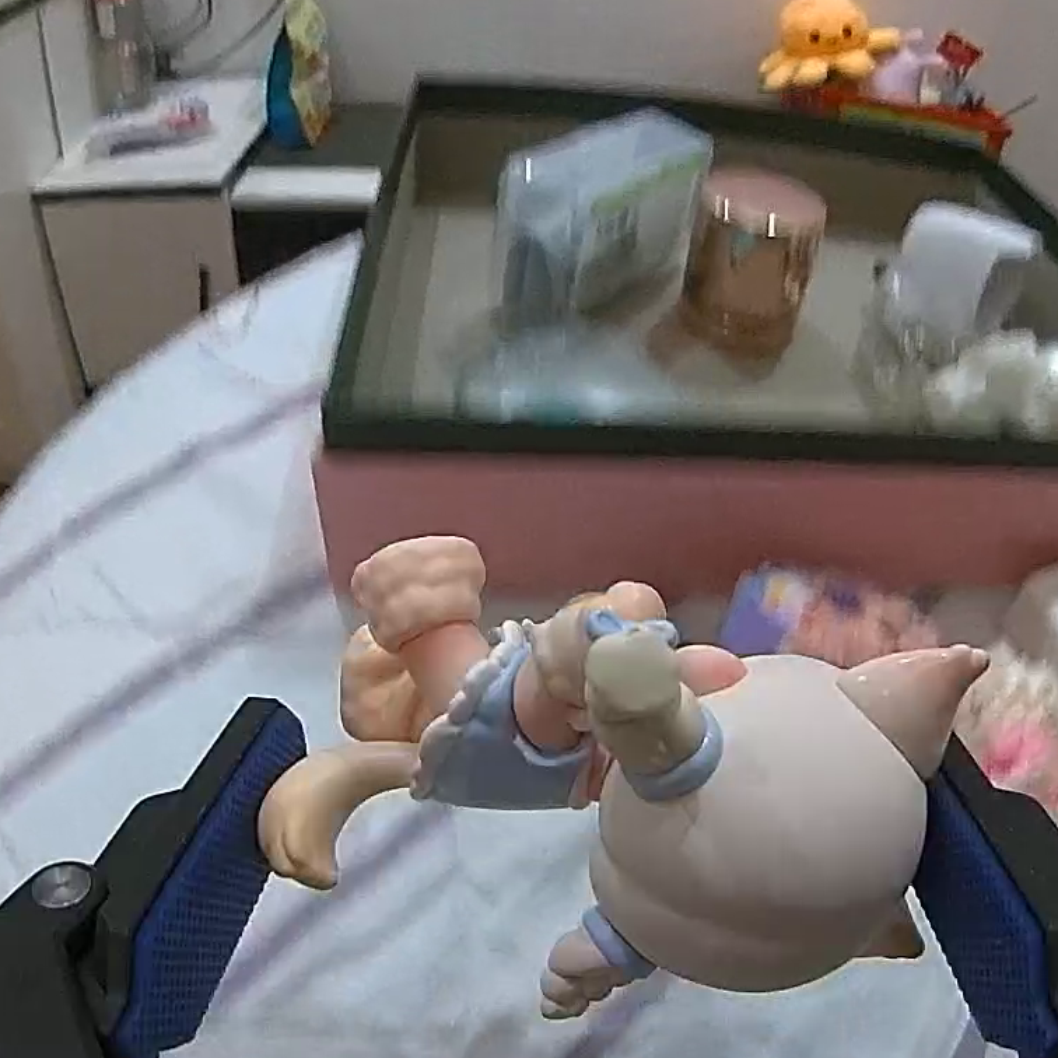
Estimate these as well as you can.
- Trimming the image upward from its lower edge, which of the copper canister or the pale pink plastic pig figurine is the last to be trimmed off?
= the copper canister
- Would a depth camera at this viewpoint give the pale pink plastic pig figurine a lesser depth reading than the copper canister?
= yes
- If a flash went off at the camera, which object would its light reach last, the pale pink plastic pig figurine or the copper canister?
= the copper canister
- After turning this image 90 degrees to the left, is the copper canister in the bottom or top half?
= top
